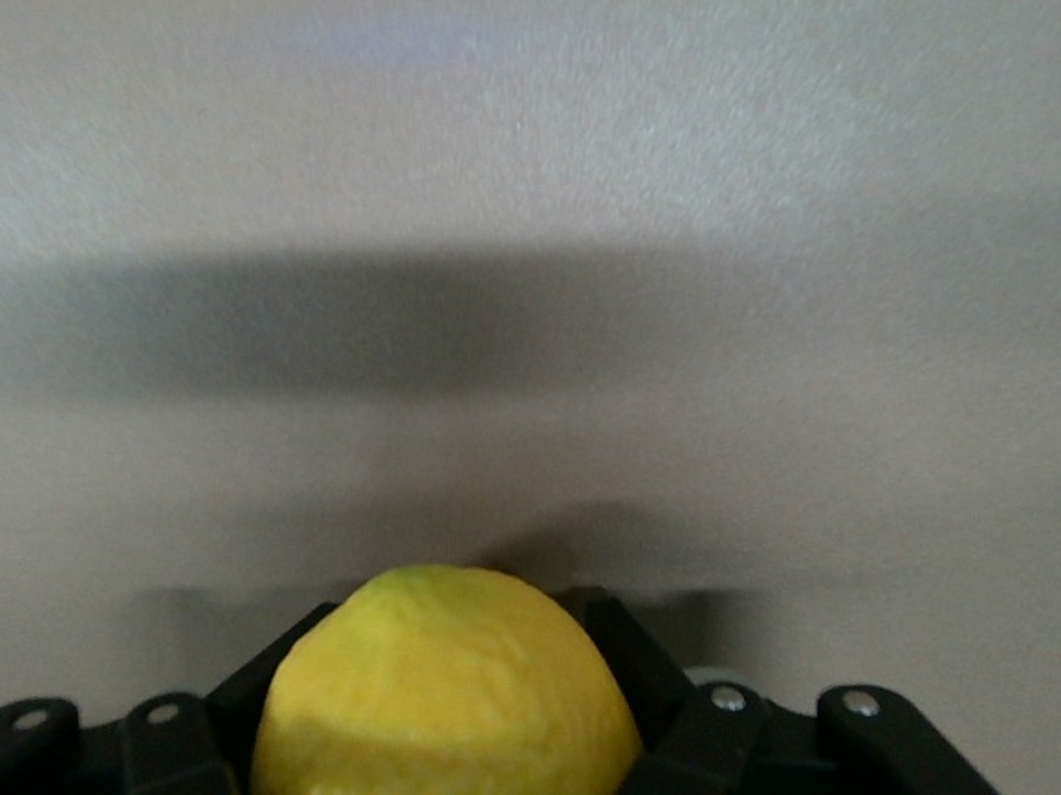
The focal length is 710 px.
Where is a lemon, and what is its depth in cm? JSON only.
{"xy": [448, 684], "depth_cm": 10.3}
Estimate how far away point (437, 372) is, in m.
0.143
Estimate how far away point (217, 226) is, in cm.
13.9
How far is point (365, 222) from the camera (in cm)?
13.8
